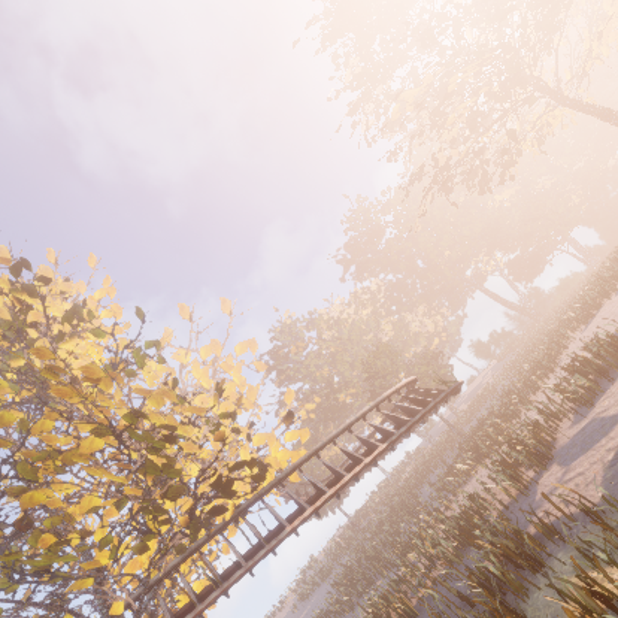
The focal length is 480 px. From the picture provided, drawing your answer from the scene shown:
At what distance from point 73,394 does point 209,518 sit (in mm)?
7236

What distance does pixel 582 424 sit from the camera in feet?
50.2

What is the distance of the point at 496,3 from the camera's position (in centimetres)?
2564

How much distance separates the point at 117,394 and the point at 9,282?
7.95 metres

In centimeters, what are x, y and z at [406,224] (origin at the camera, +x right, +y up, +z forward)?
(1308, 1068, 6640)

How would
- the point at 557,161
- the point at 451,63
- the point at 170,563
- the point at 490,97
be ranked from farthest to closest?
the point at 557,161 → the point at 490,97 → the point at 451,63 → the point at 170,563

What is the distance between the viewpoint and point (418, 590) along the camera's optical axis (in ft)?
56.3

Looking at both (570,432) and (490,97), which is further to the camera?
(490,97)

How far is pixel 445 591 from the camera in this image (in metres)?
15.1

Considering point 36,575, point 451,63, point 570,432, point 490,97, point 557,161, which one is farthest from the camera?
point 557,161

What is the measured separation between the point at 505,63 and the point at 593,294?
1542 cm

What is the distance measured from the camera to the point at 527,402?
2707 cm

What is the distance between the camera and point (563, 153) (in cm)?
7778

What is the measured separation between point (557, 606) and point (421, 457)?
48.4 metres

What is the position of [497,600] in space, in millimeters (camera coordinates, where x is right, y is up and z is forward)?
(3958, -6136, 9287)

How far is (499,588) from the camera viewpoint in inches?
426

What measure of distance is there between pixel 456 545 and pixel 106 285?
19180 millimetres

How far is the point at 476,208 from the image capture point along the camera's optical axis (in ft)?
218

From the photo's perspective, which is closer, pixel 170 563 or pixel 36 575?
pixel 36 575

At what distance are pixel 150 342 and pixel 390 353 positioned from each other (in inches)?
1349

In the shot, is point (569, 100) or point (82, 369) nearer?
point (82, 369)

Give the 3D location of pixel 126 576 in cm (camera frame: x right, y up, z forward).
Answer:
(-511, -751, 1234)

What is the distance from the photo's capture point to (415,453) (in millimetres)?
68704
